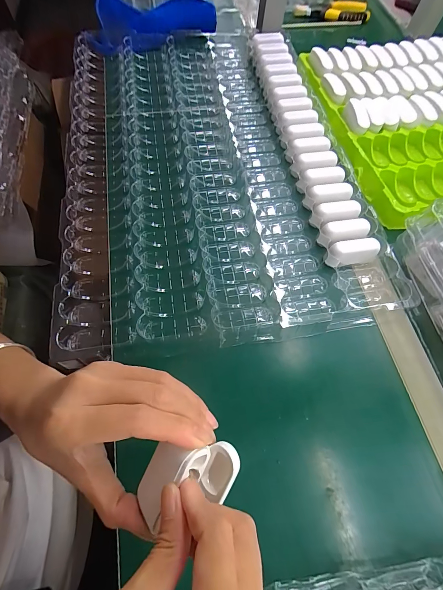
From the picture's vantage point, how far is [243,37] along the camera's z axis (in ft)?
1.701

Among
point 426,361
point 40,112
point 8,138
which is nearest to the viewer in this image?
point 426,361

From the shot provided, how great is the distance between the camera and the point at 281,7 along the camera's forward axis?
514 millimetres

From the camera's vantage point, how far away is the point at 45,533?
0.957 ft

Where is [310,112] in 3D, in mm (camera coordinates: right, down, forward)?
(138, -283, 437)

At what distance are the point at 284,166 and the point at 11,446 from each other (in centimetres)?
48.5

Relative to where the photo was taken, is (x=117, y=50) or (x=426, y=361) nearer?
(x=426, y=361)

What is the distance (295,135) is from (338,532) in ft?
1.560

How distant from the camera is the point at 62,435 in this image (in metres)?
0.159

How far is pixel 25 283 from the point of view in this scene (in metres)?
0.912

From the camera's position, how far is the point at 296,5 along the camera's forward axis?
59.7 centimetres

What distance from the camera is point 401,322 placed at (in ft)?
1.080

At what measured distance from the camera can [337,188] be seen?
37.8cm

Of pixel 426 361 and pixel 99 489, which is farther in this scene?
pixel 426 361

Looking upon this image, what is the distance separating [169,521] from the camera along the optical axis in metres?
0.152

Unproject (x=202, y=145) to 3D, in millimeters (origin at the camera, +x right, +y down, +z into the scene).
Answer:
(-29, -229, 430)

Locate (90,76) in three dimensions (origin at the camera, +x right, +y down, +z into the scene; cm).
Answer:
(-21.9, -36.5, 47.0)

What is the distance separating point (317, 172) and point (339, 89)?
7.61 inches

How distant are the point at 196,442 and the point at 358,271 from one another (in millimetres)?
283

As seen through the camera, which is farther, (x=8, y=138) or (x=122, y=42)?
(x=8, y=138)

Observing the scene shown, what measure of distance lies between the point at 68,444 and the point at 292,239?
0.319 m

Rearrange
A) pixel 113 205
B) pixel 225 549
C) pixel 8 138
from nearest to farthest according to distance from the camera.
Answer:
pixel 225 549, pixel 113 205, pixel 8 138

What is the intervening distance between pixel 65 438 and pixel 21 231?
0.888 metres
